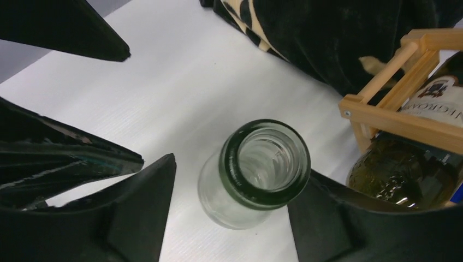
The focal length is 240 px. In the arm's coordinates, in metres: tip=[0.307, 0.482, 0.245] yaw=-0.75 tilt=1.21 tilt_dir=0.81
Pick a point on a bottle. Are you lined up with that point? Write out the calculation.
Bottle: pixel (407, 173)
Spot straight below the gripper: (226, 188)
Offset right in the image ≈ 0.152 m
Offset up in the image ≈ -0.002 m
Image right, in the arm's axes = (cos(yaw), sin(yaw)) = (cos(-0.75), sin(-0.75)) = (0.732, -0.682)
Image up, in the arm's axes = (-sin(yaw), cos(yaw)) = (0.682, 0.732)
Move = offset right × image right + offset up × image up = 0.152 × (0.732, -0.682) + (-0.002) × (0.682, 0.732) = (0.110, -0.105) m
New position = tip + move = (0.307, 0.482) + (0.110, -0.105) = (0.417, 0.377) m
Distance to move = √(0.110² + (-0.105)²) = 0.152 m
Lined up (within 0.02 m)? 0.152 ≥ 0.02, so no
